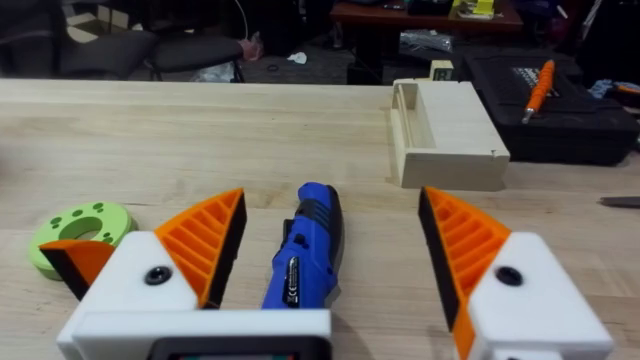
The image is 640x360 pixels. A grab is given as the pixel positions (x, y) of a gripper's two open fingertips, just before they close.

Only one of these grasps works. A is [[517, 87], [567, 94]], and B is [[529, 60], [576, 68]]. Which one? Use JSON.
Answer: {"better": "A", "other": "slips"}

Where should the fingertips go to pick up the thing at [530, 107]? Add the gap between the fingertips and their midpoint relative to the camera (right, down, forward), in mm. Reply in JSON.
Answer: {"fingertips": [[526, 88], [557, 94]], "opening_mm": 37, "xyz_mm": [287, -110, 483]}

